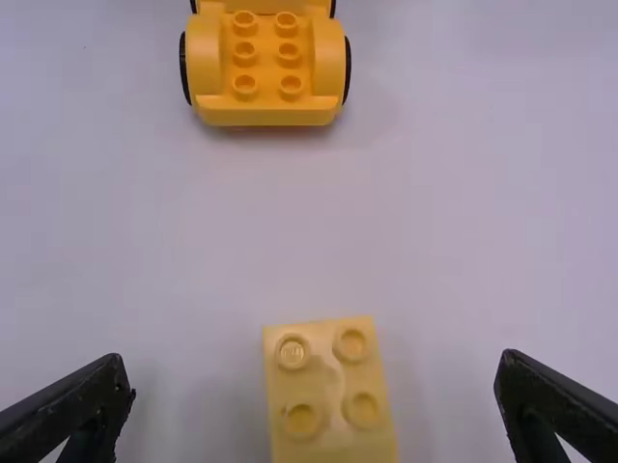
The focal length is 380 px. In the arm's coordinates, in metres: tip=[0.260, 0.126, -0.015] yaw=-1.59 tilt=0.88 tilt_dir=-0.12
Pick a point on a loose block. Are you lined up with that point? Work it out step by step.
Loose block: at (328, 391)
Going straight down, the gripper lands at: (311, 375)
Offset right in the image ≈ 0.004 m
Offset up in the image ≈ -0.004 m
Image right, in the arm's axes = (cos(yaw), sin(yaw)) = (cos(-1.59), sin(-1.59)) = (-0.019, -1.000)
Image up, in the arm's axes = (-sin(yaw), cos(yaw)) = (1.000, -0.019)
Move = offset right · image right + offset up · image up = 0.004 · (-0.019, -1.000) + (-0.004) · (1.000, -0.019) = (-0.004, -0.004) m
New position = tip + move = (0.260, 0.126) + (-0.004, -0.004) = (0.256, 0.122) m
Distance to move = √((-0.004)² + (-0.004)²) = 0.006 m
Lined up (within 0.02 m)? 0.006 < 0.02, so yes
